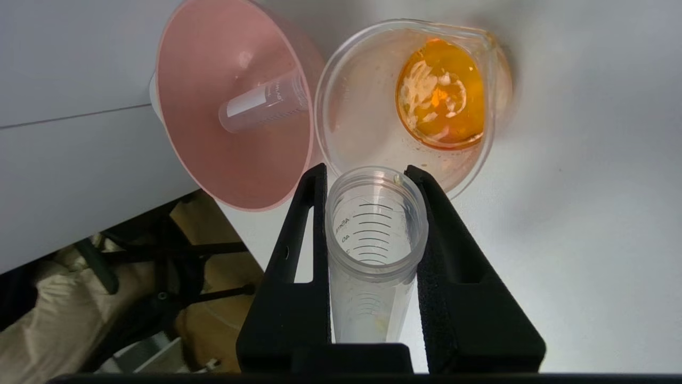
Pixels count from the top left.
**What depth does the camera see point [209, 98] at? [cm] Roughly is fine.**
Approximately 30 centimeters

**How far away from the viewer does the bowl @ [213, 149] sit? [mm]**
Approximately 299 millimeters

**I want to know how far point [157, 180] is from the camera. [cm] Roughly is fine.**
Approximately 65 centimeters

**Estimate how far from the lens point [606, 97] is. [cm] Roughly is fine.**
Approximately 19 centimeters

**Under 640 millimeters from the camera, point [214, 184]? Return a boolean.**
True

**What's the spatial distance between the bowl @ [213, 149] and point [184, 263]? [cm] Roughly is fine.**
Approximately 91 centimeters

